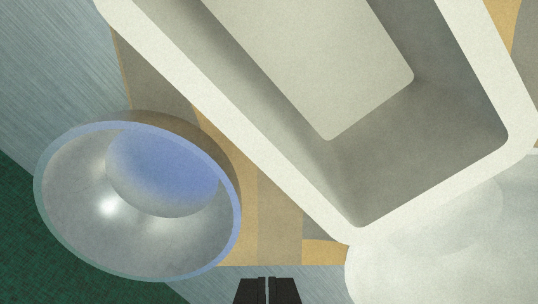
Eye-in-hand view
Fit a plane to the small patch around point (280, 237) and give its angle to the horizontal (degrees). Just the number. 0
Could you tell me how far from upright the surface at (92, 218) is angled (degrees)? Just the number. 18
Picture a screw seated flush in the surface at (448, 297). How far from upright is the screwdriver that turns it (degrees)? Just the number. 52
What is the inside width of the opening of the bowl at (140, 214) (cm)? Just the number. 8.0
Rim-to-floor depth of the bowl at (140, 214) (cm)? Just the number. 3.1
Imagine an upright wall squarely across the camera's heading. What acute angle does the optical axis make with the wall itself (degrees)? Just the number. 29
